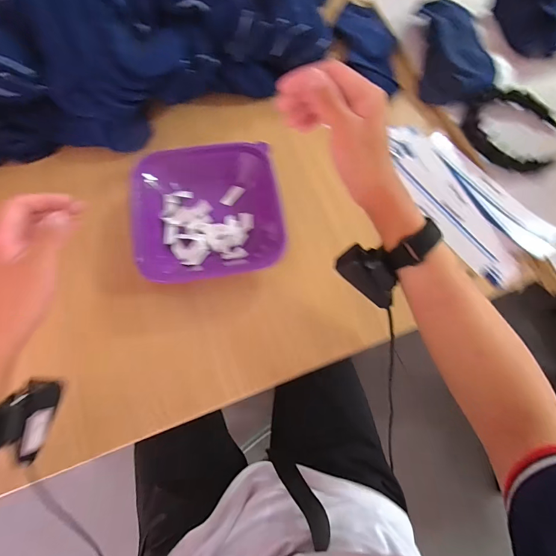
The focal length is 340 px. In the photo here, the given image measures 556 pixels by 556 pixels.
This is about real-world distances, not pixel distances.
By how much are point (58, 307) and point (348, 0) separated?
68.5 centimetres

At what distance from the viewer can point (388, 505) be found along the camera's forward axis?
479 mm

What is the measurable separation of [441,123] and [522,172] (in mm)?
141

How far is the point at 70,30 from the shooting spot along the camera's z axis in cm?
40.9

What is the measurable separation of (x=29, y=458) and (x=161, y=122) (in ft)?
1.39

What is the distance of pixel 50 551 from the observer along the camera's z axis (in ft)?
1.46

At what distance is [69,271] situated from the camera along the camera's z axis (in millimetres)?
408

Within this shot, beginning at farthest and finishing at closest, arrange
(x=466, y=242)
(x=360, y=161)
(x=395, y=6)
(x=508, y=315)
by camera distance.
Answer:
(x=508, y=315) > (x=395, y=6) > (x=466, y=242) > (x=360, y=161)

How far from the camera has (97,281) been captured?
0.42 metres

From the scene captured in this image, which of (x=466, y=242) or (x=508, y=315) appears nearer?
(x=466, y=242)

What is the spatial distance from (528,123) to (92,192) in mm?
666

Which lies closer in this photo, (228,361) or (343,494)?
(228,361)

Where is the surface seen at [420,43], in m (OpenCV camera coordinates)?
(0.240, -0.395, 0.553)

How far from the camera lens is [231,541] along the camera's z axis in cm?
45.8

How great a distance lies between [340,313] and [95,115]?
0.40 m

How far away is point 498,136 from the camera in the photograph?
0.47 metres

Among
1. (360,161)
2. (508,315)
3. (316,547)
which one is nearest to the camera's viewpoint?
(360,161)

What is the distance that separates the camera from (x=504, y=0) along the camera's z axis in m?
0.56

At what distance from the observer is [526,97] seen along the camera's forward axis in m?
0.51

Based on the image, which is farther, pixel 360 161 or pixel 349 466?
pixel 349 466

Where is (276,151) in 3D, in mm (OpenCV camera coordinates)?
(-1, -188, 500)

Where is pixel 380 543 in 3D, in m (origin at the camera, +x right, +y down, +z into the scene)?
(0.126, 0.322, 0.414)

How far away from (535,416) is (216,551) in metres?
0.42
